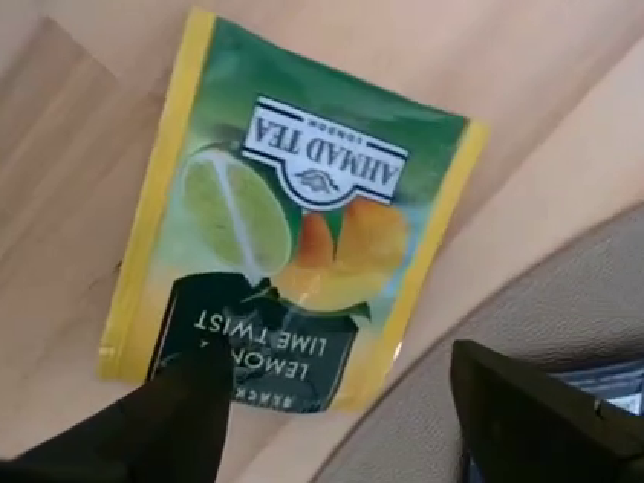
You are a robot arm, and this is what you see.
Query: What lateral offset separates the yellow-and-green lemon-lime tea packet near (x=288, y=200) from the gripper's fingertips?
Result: 12 mm to the left
